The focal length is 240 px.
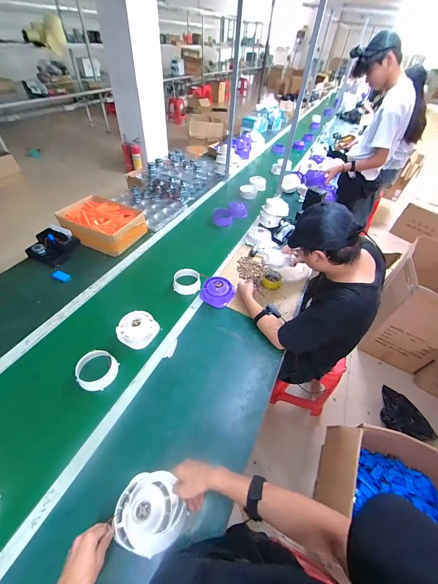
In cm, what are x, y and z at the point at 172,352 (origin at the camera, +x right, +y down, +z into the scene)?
(-17.2, 22.3, 88.1)

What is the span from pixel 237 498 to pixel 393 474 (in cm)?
110.2

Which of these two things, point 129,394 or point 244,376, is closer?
point 129,394

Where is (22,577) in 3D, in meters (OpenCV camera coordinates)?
(-0.431, 0.626, 0.522)

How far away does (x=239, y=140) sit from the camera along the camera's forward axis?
201.9 centimetres

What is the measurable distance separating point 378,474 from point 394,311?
90.5 cm

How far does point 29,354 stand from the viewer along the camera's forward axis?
0.872m

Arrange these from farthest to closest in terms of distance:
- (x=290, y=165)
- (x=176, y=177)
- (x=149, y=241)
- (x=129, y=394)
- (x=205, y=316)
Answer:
(x=290, y=165), (x=176, y=177), (x=149, y=241), (x=205, y=316), (x=129, y=394)

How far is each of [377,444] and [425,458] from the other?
0.185 m

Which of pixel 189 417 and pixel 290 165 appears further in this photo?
pixel 290 165

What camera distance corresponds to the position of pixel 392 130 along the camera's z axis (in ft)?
4.521

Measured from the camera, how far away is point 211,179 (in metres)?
1.761

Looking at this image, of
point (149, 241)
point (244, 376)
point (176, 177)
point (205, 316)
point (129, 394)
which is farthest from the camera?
point (176, 177)

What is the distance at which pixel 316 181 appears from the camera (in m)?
1.614

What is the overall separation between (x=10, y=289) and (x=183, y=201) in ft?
3.474

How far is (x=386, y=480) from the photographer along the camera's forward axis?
1.078 meters

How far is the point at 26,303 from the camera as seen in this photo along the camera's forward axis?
3.505 ft

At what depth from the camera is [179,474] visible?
523mm

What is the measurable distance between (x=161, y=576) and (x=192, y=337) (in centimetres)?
60.3

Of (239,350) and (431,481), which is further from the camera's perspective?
(431,481)

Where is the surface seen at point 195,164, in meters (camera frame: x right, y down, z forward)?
(-0.165, -0.890, 1.662)

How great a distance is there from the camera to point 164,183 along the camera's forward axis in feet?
5.281

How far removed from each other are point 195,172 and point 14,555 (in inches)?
71.54
